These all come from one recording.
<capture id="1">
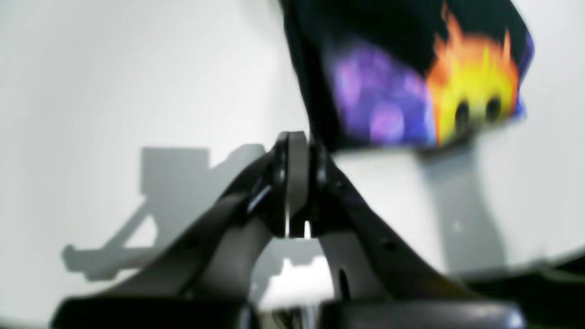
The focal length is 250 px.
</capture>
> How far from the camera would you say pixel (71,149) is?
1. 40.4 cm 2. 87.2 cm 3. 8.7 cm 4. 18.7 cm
4
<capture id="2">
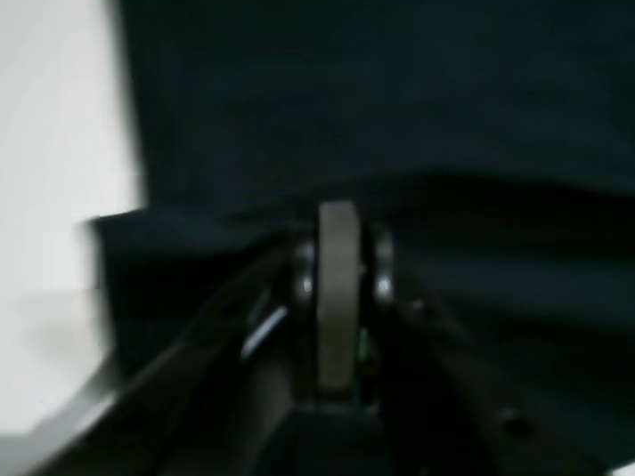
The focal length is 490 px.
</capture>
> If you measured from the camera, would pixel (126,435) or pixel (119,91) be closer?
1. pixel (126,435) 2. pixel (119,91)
1
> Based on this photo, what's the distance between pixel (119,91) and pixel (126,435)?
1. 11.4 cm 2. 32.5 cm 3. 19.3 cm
3
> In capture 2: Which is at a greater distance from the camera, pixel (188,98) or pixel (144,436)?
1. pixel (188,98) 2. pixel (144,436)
1
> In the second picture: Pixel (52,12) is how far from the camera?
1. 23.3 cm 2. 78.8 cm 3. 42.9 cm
1
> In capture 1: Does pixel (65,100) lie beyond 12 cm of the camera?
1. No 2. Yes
2
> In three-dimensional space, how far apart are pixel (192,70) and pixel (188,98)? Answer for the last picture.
1.4 cm
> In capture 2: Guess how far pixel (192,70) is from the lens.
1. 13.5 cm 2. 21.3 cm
2
